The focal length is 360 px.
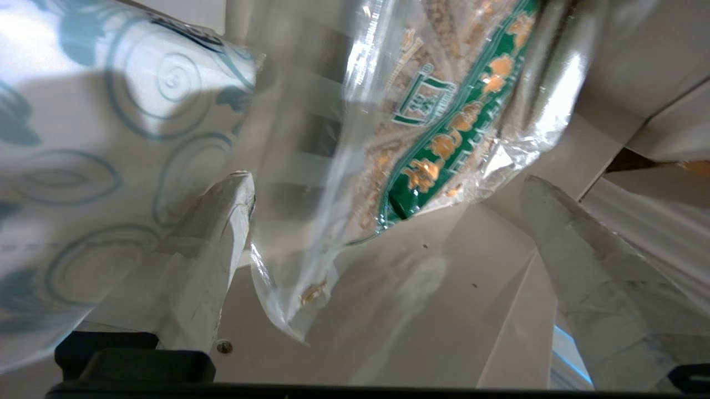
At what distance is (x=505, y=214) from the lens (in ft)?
2.148

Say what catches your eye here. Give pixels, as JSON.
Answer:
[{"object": "patterned tissue pack", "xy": [84, 167]}]

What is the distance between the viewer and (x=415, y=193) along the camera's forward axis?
9.70 inches
